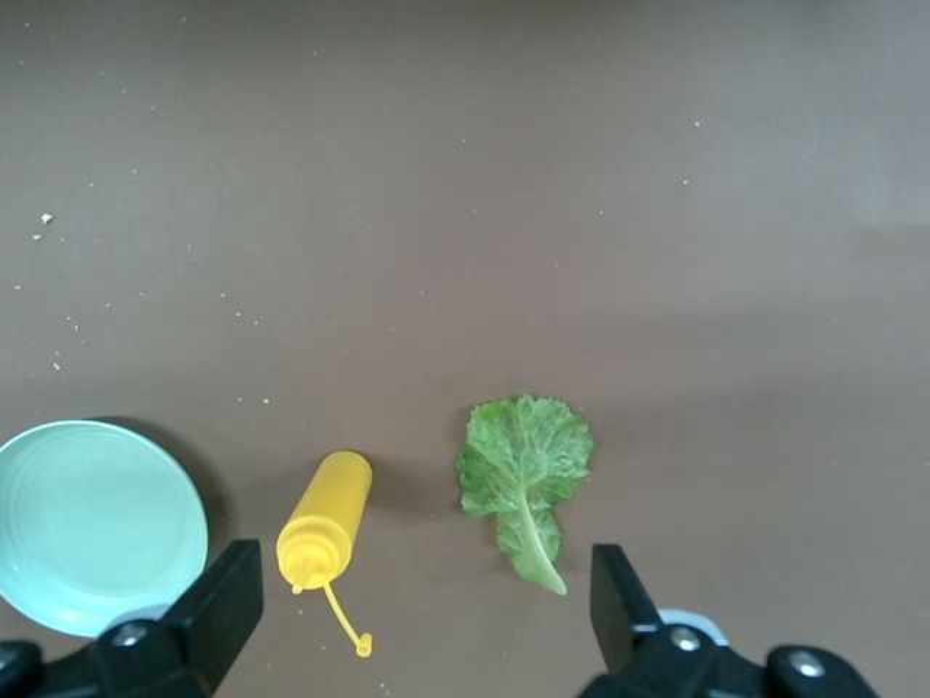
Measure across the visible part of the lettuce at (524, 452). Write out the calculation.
Real span ≈ 13.7 cm
Opposite edges: (507, 551), (535, 398)
Apparent span = √((535 − 507)² + (551 − 398)²) = 156 px
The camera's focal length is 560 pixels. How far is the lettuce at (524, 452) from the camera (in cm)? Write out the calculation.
Distance from the camera = focal length × real span / apparent span = 560 × 13.7 / 156 = 49.2 cm
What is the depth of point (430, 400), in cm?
48.5
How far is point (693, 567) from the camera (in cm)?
51.4
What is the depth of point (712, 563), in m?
0.514
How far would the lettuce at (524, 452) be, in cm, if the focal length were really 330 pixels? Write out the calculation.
Distance from the camera = focal length × real span / apparent span = 330 × 13.7 / 156 = 29.0 cm
